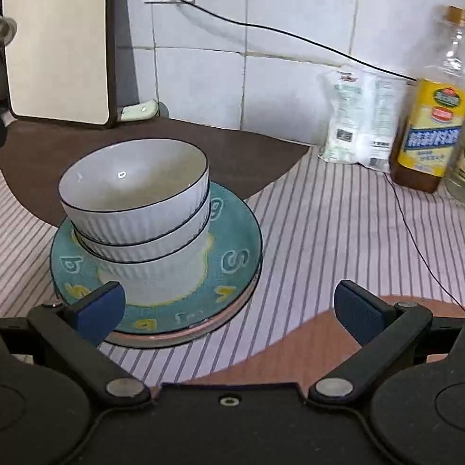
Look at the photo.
(1) Answer farther or closer: relative to the camera, which way must the plastic bag at <367, 100> move to reach the white ribbed bowl at <128, 192>? Format: JSON
Solution: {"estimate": "closer"}
(2) From the viewpoint of the camera, is the white ribbed bowl at <128, 192> to the right or left of the plastic bag at <367, 100>? Format: JSON
Solution: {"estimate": "left"}
(3) Is the white ribbed bowl at <128, 192> too wide to fit between gripper fingers that open to 30cm? Format: JSON
Solution: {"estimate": false}
(4) The white ribbed bowl at <128, 192> stays put; if you carried the teal plate at <233, 248> there, would you move it right or left across the image? Format: JSON
Solution: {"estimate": "left"}
(5) In the displayed image, does the white ribbed bowl at <128, 192> lie down or up relative to the plastic bag at <367, 100>? Format: JSON
Solution: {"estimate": "down"}
(6) I need the image direction: is the plastic bag at <367, 100> up or down from the teal plate at <233, 248> in this shot? Format: JSON
Solution: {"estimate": "up"}
